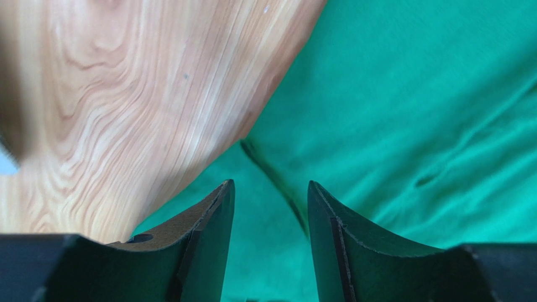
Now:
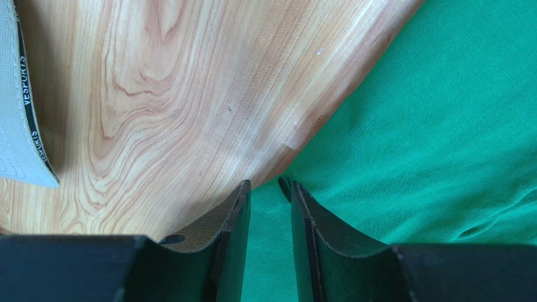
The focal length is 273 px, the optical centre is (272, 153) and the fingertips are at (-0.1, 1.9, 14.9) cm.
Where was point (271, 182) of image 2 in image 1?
[234, 146]
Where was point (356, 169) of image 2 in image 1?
[313, 126]
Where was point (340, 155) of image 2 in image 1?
[296, 113]
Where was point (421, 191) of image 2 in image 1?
[378, 144]
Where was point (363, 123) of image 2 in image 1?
[313, 77]
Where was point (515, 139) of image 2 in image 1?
[457, 85]
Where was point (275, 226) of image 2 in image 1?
[242, 191]
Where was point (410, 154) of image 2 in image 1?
[362, 108]
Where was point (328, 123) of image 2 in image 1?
[283, 82]
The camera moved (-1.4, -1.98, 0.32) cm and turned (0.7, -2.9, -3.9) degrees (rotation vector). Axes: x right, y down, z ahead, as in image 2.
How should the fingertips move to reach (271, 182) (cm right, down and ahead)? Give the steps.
Same point in image 1: (234, 146)
Lens distortion: small
With the camera's turn undone = (234, 146) rotated by (-0.7, 2.9, 3.9) degrees = (248, 147)
Parallax in y = 147 − 182 = -35 px
Pixels from centre = 147 − 153 = -6 px
Depth = (focal length × move down − pixels from centre × move ahead) / parallax = (273 × (-1.98) − (-6) × 0.32) / (-35) = (-540.54 − (-1.92)) / (-35) = -538.62 / (-35) = 15.4 cm
Right of the camera = (x − centre x) × depth / focal length = (271 − 272) × 15.4 / 273 = -0.1 cm
Down from the camera = (y − centre y) × depth / focal length = (182 − 153) × 15.4 / 273 = 1.6 cm
From the fingertips = (right, down, depth) − fingertips = (-0.1, 1.6, 15.4) − (-0.1, 1.9, 14.9) = (0.0, -0.3, 0.5) cm
Is that point where the fingertips would close? maybe
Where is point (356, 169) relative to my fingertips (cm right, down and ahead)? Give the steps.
Same point in image 1: (313, 126)
Lens distortion: small
With the camera's turn undone = (313, 126) rotated by (-0.7, 2.9, 3.9) degrees = (329, 132)
Parallax in y = 132 − 169 = -37 px
Pixels from centre = 132 − 153 = -21 px
Depth = (focal length × move down − pixels from centre × move ahead) / parallax = (273 × (-1.98) − (-21) × 0.32) / (-37) = (-540.54 − (-6.72)) / (-37) = -533.82 / (-37) = 14.4 cm
Right of the camera = (x − centre x) × depth / focal length = (356 − 272) × 14.4 / 273 = 4.4 cm
Down from the camera = (y − centre y) × depth / focal length = (169 − 153) × 14.4 / 273 = 0.8 cm
From the fingertips = (right, down, depth) − fingertips = (4.4, 0.8, 14.4) − (-0.1, 1.9, 14.9) = (4.5, -1.1, -0.5) cm
Is that point where the fingertips would close? maybe
